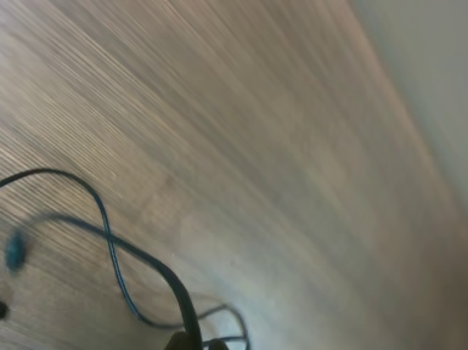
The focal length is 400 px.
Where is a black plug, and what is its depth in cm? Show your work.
Position in the image: (15, 254)
Edges: (16, 231), (16, 271)
Apparent span = 271 − 231 = 40 px
Real span ≈ 2.8 cm
Distance = focal length × real span / apparent span = 400 × 2.8 / 40 = 28.0 cm
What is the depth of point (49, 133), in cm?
27.5
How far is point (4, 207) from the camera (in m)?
0.265
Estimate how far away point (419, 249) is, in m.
0.564
